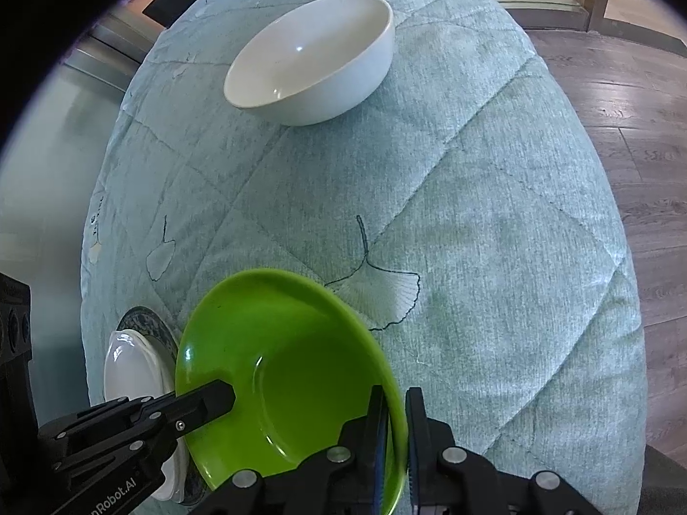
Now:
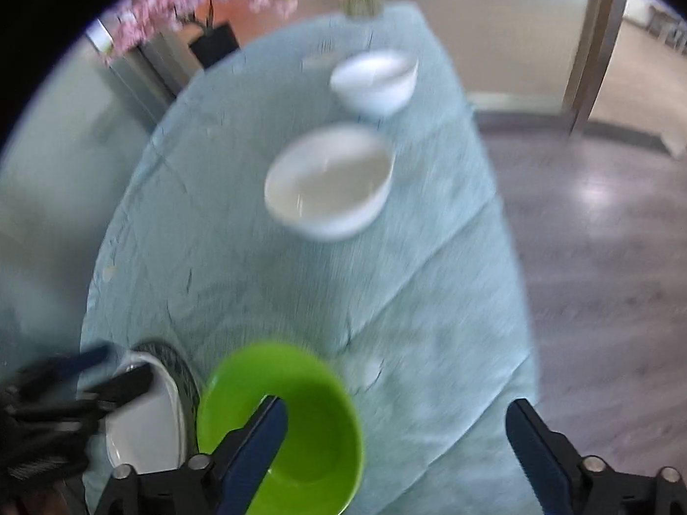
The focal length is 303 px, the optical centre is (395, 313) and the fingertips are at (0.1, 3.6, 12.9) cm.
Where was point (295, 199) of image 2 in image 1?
[269, 91]
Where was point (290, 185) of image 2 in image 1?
[260, 76]
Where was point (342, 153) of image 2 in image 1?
[322, 27]
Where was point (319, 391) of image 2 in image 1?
[325, 331]
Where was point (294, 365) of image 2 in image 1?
[285, 297]
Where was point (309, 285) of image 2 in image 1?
[301, 187]
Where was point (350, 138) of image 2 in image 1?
[329, 5]
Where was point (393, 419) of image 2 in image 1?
[445, 363]
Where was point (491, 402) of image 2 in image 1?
[587, 326]
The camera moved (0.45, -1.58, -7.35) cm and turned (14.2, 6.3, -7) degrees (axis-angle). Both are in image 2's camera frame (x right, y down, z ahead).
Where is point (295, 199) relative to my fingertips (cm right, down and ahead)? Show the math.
Same point in image 1: (269, 91)
Lens distortion: too large to triangulate
Depth ≈ 25.2 cm
Right of the camera ≈ -9.1 cm
Down from the camera ≈ -10.5 cm
Offset = (right, down, depth) - fingertips = (-9.1, -10.5, 25.2) - (0.1, 3.6, 12.9) = (-9.2, -14.1, 12.3) cm
Would the fingertips close on that exact spot? no
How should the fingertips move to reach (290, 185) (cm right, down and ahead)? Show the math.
Same point in image 1: (260, 76)
Lens distortion: too large to triangulate
Depth ≈ 24.4 cm
Right of the camera ≈ -9.4 cm
Down from the camera ≈ -11.5 cm
Offset = (right, down, depth) - fingertips = (-9.4, -11.5, 24.4) - (0.1, 3.6, 12.9) = (-9.5, -15.1, 11.5) cm
Would the fingertips close on that exact spot? no
